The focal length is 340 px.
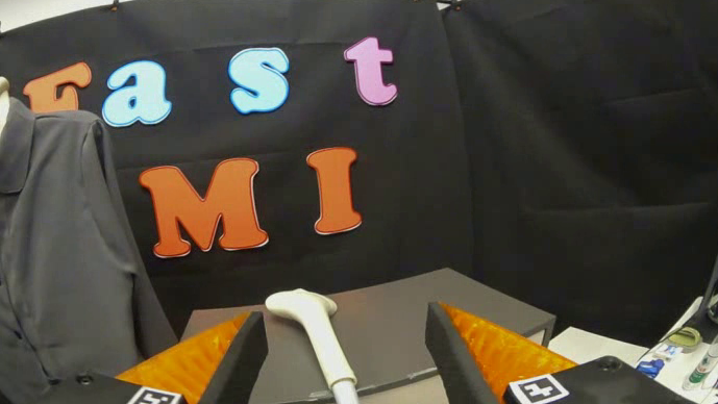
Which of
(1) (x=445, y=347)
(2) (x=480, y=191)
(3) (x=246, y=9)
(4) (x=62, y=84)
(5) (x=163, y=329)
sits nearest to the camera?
(1) (x=445, y=347)

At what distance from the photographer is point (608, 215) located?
0.791 meters

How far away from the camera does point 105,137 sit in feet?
1.160

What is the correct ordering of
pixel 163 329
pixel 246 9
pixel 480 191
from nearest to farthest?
pixel 163 329, pixel 246 9, pixel 480 191

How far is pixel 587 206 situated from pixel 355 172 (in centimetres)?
75.6

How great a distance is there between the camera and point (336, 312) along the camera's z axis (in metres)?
0.553

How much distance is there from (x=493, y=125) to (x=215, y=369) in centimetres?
122.0

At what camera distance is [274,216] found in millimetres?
1035

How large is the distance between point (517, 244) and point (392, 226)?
0.455 meters

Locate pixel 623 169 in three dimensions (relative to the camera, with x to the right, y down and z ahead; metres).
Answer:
(0.733, -0.084, 0.730)

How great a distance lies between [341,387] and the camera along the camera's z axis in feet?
0.996

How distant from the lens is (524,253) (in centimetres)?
108.0

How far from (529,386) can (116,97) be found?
1161 millimetres

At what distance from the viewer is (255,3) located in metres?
0.957

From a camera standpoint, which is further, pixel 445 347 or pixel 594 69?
pixel 594 69

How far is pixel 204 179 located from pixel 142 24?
2.156ft

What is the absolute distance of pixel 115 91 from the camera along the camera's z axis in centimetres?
80.6

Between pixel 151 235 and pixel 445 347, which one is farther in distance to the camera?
pixel 151 235

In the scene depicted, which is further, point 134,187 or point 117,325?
point 134,187

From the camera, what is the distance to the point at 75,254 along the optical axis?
0.307 meters

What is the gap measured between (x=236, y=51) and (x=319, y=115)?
1.223 feet

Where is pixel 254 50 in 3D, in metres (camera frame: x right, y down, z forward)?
(-0.339, -0.564, 0.974)

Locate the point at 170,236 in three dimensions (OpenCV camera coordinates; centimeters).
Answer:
(-56.0, 13.0, 90.7)
